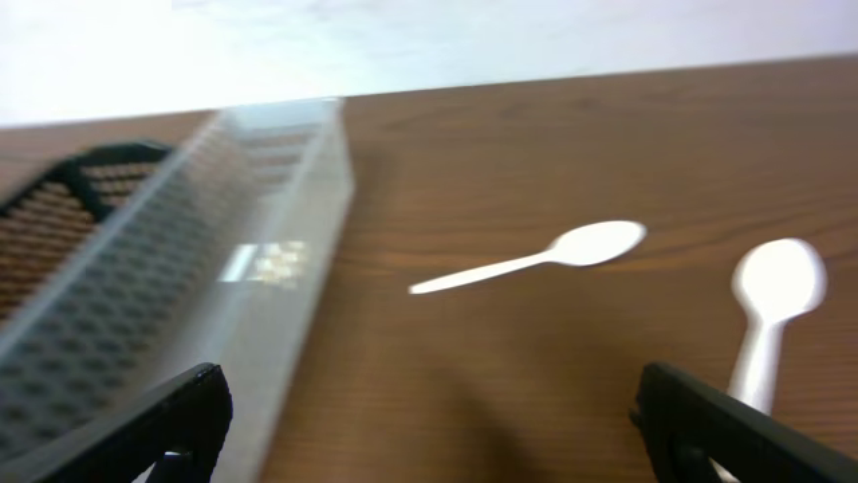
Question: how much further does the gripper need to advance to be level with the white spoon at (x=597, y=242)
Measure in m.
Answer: Approx. 0.229 m.

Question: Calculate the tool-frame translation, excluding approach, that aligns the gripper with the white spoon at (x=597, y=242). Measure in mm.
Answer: Move the gripper 129 mm to the right and 68 mm down.

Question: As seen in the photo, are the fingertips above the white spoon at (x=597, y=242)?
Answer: No.

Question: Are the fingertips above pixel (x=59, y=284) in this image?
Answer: No.

